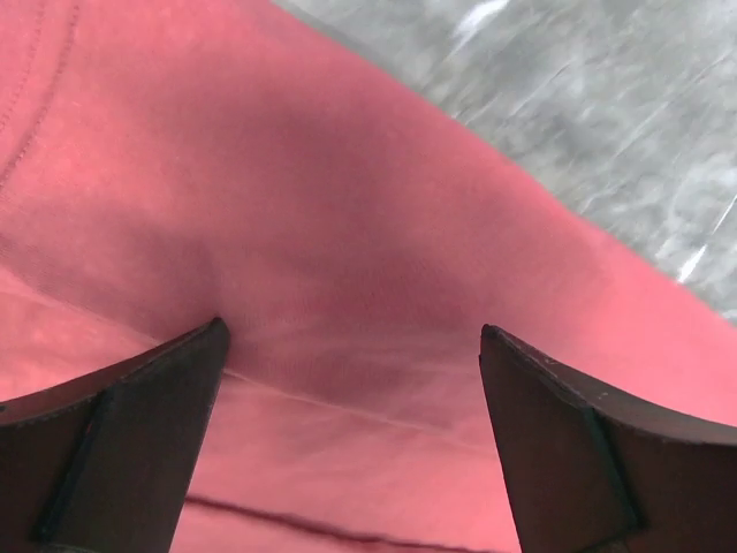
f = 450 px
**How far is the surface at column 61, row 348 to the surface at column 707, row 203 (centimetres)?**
24.4 cm

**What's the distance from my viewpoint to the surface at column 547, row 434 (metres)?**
0.092 m

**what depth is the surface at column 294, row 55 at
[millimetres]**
120 mm

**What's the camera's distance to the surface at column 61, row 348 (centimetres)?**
14.2 cm

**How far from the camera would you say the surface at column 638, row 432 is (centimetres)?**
6.4 cm

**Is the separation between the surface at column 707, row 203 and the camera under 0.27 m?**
Yes

